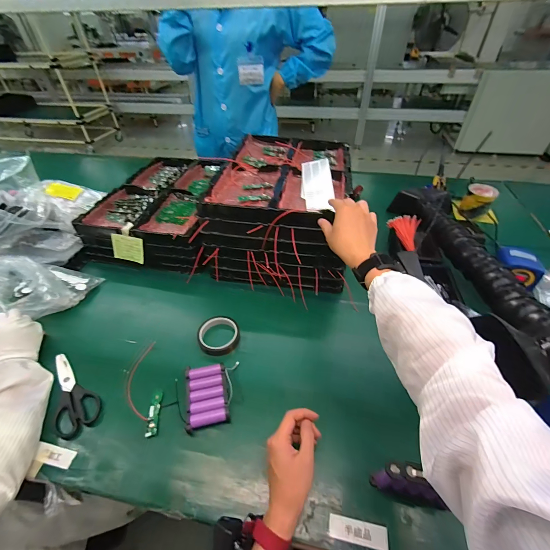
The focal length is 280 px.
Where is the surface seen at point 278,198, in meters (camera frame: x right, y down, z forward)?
(0.009, -0.183, 0.666)

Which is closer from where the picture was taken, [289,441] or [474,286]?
[289,441]

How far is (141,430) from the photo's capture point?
49.4cm

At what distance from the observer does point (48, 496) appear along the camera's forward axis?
435 millimetres

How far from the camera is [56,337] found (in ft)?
2.094

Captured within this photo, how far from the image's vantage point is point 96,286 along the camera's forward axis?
2.496 feet

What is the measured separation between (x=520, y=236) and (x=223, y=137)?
4.099 ft

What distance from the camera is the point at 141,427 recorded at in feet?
1.633

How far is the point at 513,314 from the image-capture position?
55.5cm

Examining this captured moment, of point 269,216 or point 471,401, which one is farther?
point 269,216

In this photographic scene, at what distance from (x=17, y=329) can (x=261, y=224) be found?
0.549 meters

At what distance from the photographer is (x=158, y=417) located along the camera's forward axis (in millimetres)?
516

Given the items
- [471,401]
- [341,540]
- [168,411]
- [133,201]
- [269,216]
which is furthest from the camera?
[133,201]

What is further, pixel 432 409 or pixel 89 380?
pixel 89 380

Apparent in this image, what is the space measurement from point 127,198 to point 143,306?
0.384 meters

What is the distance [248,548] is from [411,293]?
0.395m

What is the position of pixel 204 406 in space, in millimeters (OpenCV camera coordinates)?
(-129, 240, 509)

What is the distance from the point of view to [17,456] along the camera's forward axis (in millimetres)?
428

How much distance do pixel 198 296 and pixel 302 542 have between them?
21.69 inches

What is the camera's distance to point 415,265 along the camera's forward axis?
0.440 metres

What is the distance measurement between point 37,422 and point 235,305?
1.500ft

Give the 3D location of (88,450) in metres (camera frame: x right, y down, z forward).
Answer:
(-0.325, 0.305, 0.486)

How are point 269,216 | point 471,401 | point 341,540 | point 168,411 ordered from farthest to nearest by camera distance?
1. point 269,216
2. point 168,411
3. point 341,540
4. point 471,401
